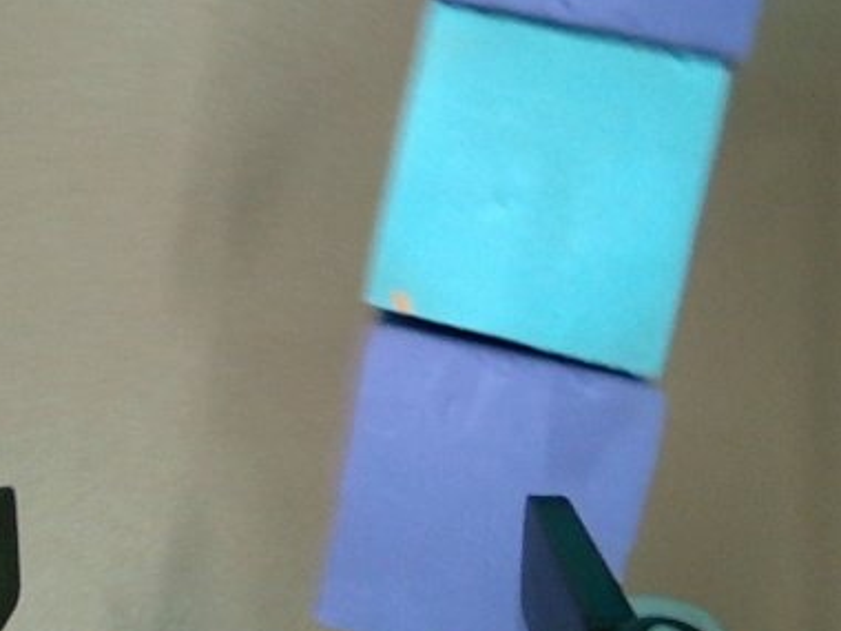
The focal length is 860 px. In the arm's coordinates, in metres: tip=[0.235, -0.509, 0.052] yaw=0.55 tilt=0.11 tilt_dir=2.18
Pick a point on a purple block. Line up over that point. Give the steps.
Purple block: pixel (494, 512)
Going straight down, the gripper lands at: (288, 455)
Offset right in the image ≈ 0.043 m
Offset up in the image ≈ 0.004 m
Image right, in the arm's axes = (cos(yaw), sin(yaw)) = (cos(0.55), sin(0.55)) = (0.853, 0.523)
Image up, in the arm's axes = (-sin(yaw), cos(yaw)) = (-0.523, 0.853)
Move = offset right * image right + offset up * image up = 0.043 * (0.853, 0.523) + 0.004 * (-0.523, 0.853) = (0.035, 0.026) m
Goal = tip + move = (0.235, -0.509) + (0.035, 0.026) = (0.270, -0.483) m
Distance to move = sqrt(0.035^2 + 0.026^2) = 0.044 m
Lined up to begin with (within 0.02 m)? 0.044 >= 0.02, so no
